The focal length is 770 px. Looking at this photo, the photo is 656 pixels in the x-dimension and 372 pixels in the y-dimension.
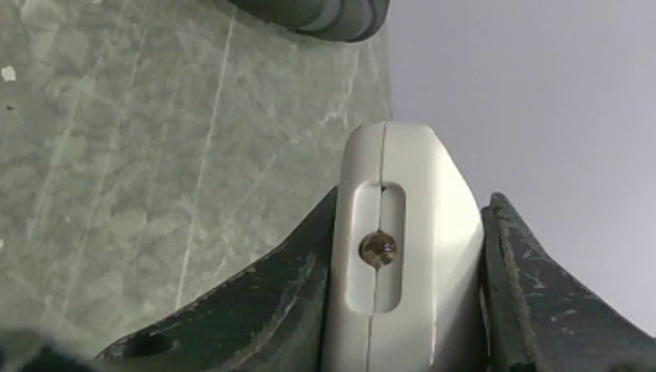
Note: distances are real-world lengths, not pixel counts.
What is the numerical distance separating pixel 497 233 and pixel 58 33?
25.6 centimetres

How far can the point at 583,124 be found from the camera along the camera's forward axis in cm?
83.3

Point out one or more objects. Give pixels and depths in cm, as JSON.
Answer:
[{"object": "remote control", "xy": [399, 269], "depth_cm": 10.3}]

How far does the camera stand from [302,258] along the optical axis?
0.360 ft

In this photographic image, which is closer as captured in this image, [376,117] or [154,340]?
[154,340]

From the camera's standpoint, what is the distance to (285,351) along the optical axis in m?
0.080

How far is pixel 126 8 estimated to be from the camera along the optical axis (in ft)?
1.233

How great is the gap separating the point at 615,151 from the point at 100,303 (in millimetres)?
633

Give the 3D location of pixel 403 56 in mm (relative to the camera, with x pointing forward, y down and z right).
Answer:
(911, -155, 91)

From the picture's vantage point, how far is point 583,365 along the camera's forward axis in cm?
7.5

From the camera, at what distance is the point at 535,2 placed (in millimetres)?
868

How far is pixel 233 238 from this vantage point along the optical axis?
1.514ft

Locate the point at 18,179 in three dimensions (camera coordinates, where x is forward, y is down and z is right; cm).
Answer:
(30.0, -0.3, -10.9)

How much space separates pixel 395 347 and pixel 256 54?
1.428 feet

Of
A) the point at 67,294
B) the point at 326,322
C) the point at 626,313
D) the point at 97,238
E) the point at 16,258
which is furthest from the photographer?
the point at 626,313

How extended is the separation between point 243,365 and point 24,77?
262 mm

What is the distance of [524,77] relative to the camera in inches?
33.89

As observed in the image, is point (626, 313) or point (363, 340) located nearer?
point (363, 340)
